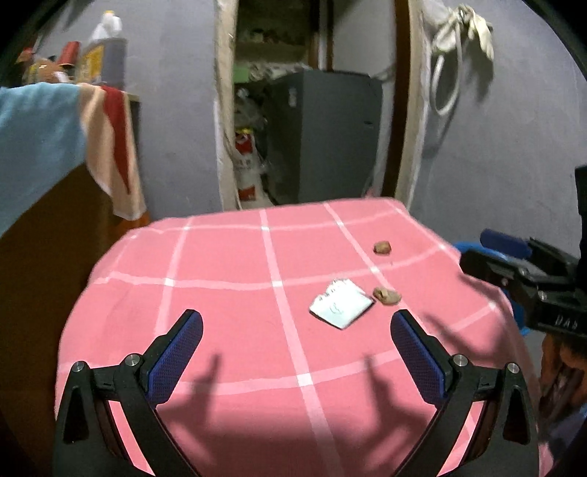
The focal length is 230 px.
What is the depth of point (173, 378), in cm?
7.1
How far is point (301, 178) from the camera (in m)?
1.06
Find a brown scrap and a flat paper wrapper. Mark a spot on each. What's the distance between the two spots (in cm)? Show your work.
Brown scrap: at (385, 295), depth ≈ 19.0 cm
Flat paper wrapper: at (340, 303), depth ≈ 17.8 cm
Gap in the image plane ≈ 4.5 cm
Depth gap = 19.0 − 17.8 = 1.2 cm
Total distance = √(gap in the image plane² + depth gap²) = √(4.5² + 1.2²) = 4.7 cm
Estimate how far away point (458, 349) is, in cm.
13.7
